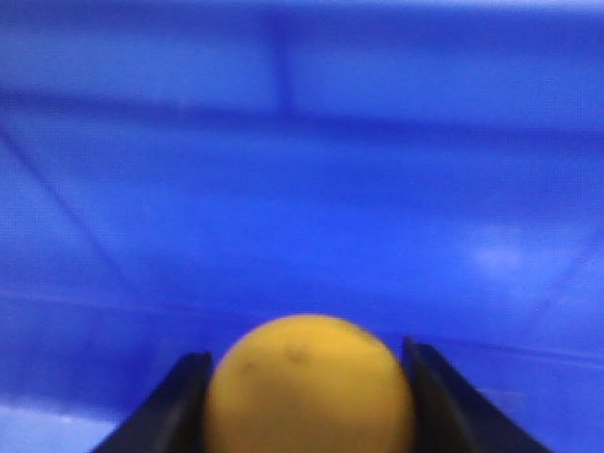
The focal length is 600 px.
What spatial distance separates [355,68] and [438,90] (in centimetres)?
1.5

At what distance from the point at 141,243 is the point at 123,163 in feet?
0.14

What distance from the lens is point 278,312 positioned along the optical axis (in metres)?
0.21

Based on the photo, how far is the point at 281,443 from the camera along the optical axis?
3.67 inches

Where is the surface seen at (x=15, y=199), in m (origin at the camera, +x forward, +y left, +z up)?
(0.166, 0.078, 0.007)

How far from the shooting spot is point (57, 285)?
8.63 inches

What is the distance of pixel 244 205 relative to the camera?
0.15 metres

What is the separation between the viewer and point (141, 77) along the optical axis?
0.12 metres

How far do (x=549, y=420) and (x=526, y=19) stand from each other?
15.3 centimetres

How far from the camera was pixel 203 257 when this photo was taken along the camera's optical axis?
179 mm

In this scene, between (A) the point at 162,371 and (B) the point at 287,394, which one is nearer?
(B) the point at 287,394

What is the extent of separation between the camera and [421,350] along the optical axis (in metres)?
0.11

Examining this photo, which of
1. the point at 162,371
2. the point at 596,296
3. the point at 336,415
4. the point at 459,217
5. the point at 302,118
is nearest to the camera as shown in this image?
the point at 336,415

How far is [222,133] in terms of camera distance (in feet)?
0.41

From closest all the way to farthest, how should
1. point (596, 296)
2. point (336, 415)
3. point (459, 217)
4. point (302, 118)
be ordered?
point (336, 415) → point (302, 118) → point (459, 217) → point (596, 296)

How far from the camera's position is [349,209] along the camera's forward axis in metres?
0.14

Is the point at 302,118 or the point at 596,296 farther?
the point at 596,296

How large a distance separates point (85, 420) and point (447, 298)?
0.438ft

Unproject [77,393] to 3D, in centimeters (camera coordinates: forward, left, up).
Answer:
(21.8, 8.1, -6.0)

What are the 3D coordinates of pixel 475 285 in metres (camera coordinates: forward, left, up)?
(0.165, -0.048, -0.016)

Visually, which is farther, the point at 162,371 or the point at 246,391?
the point at 162,371

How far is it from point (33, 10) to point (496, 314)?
14.3 centimetres
